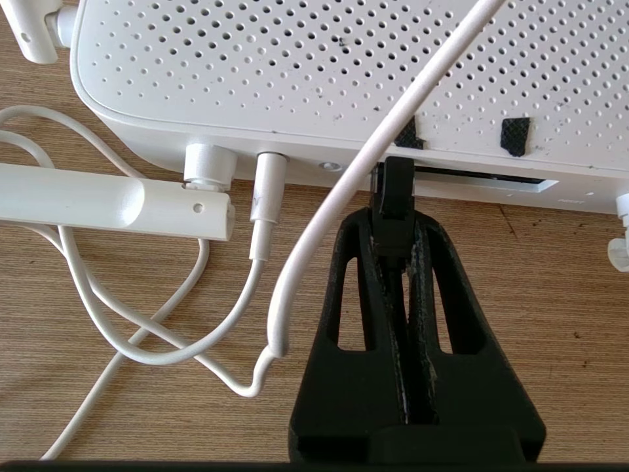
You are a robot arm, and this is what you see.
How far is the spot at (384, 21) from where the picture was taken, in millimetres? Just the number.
122

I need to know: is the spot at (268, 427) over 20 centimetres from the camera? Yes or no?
No.

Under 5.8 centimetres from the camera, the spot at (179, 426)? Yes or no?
No.

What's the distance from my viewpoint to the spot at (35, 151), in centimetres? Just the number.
14.5

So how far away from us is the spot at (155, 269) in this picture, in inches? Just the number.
5.8

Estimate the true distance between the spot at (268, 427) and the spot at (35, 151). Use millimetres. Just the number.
116

